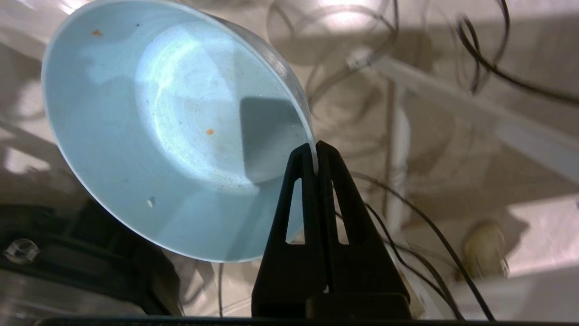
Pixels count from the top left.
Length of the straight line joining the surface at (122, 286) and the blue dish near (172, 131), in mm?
437 mm

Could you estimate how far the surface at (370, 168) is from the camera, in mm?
703 mm

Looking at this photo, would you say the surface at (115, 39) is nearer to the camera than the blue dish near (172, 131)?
yes

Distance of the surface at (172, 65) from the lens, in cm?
14.9 cm

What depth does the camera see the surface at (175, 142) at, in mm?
170 mm

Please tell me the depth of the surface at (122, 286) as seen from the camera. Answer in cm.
48.0 cm

